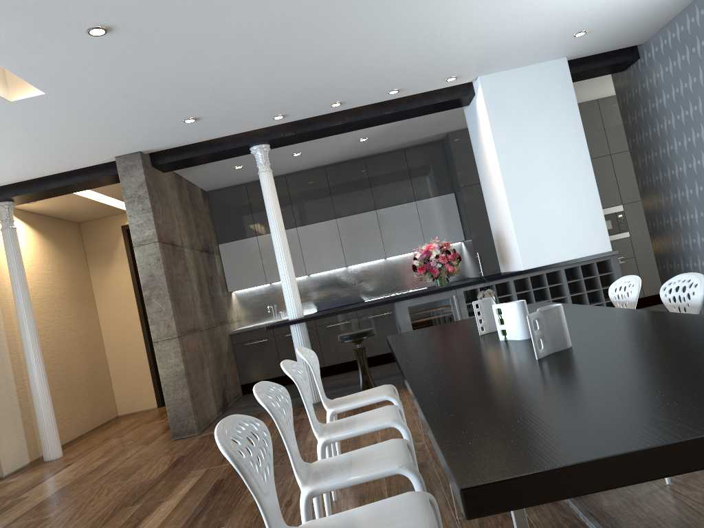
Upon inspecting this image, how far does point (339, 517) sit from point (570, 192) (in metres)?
5.15

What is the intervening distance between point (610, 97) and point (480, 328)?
20.8 ft

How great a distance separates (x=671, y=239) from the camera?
22.2ft

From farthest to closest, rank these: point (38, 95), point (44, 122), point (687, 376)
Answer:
1. point (44, 122)
2. point (38, 95)
3. point (687, 376)

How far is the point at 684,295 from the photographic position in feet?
10.1

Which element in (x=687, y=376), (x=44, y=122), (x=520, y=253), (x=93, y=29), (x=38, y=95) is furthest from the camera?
(x=520, y=253)

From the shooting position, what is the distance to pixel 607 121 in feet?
28.1

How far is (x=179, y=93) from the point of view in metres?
5.01

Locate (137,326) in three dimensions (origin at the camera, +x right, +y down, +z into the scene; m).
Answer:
(-3.25, 0.94, 9.21)

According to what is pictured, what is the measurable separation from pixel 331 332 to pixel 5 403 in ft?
13.1

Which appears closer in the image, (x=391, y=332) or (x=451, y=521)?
(x=451, y=521)

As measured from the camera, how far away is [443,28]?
486cm

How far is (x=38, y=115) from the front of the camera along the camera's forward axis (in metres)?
4.82

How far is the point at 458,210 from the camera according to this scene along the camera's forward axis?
29.5ft

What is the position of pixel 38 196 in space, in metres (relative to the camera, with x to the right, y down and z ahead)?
(-3.52, -0.76, 6.84)

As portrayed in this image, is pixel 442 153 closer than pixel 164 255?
No

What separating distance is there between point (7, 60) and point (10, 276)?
361 centimetres

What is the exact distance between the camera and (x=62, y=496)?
4.89 metres

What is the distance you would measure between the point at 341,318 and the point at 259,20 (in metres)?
5.07

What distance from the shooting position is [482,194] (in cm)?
854

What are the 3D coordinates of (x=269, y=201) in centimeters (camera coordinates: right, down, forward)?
(-91, -69, 673)

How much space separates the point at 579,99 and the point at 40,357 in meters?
7.52

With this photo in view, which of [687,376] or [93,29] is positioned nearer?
[687,376]
